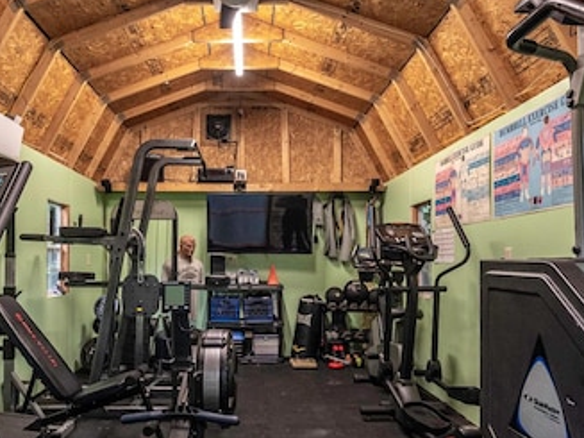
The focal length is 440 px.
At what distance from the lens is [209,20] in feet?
14.2

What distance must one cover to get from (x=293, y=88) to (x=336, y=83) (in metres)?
0.73

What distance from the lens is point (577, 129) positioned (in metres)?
1.76

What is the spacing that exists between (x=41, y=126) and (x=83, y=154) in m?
1.11

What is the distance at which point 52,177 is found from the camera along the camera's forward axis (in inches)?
166

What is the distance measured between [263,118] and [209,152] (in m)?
0.88

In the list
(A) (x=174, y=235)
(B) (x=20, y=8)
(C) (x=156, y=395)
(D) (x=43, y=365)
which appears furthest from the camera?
(A) (x=174, y=235)

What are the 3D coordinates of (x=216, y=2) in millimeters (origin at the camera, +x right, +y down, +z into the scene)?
(-616, -1587, 3522)

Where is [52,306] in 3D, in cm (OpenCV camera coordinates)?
(-248, 89, 409)

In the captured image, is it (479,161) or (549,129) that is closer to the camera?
(549,129)

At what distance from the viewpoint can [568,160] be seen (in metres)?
2.84

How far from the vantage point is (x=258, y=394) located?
13.8 ft

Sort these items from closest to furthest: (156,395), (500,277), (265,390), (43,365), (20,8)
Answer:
(500,277)
(43,365)
(20,8)
(156,395)
(265,390)

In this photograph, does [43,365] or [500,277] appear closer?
[500,277]

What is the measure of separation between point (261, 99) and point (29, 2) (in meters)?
3.60

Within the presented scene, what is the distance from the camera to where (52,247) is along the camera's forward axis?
14.2 feet

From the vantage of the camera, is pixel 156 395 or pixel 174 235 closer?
pixel 156 395

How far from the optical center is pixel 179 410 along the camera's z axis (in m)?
1.96

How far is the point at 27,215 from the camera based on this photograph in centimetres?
364

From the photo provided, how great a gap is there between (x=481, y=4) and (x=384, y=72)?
128 cm

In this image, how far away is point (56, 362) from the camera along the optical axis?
2.30 metres

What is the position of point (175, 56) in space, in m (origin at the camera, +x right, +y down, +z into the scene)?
(-1.29, -1.69, 4.82)

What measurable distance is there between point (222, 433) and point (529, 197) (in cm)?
259
